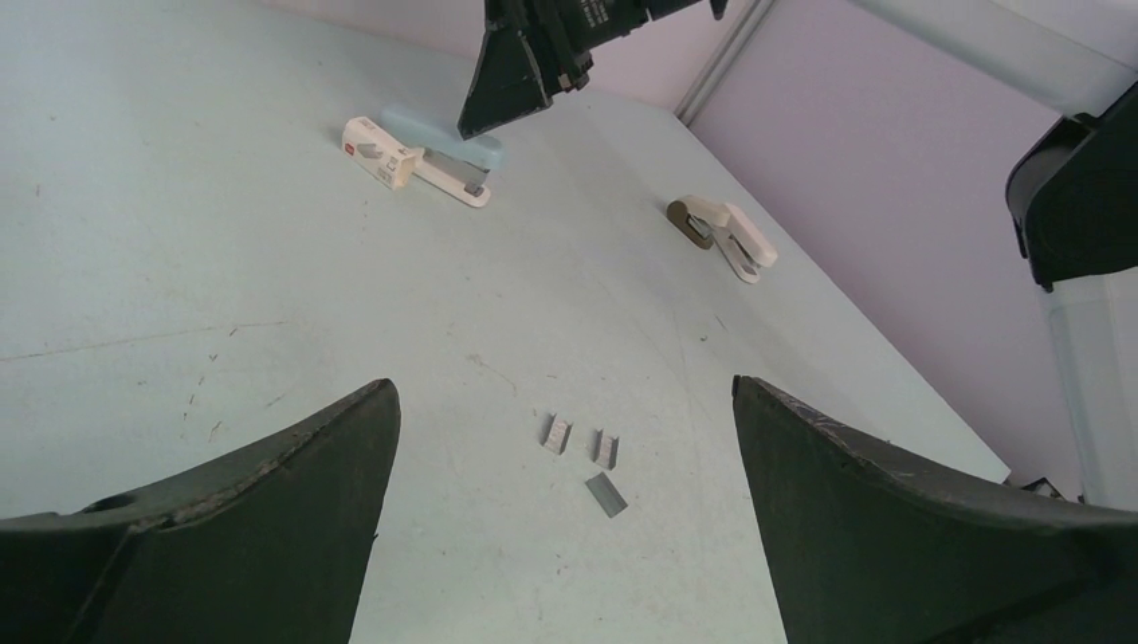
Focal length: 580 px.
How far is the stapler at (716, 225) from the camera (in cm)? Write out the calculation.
True size ≈ 12.5 cm
Edge pixels: (680, 198), (770, 266)
Apparent size = √((770 - 680)² + (266 - 198)²) = 113 px
Distance = focal length · true size / apparent size = 580 · 12.5 / 113 = 64.2 cm
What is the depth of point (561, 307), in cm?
45.3
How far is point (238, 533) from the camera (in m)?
0.078
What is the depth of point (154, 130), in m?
0.371
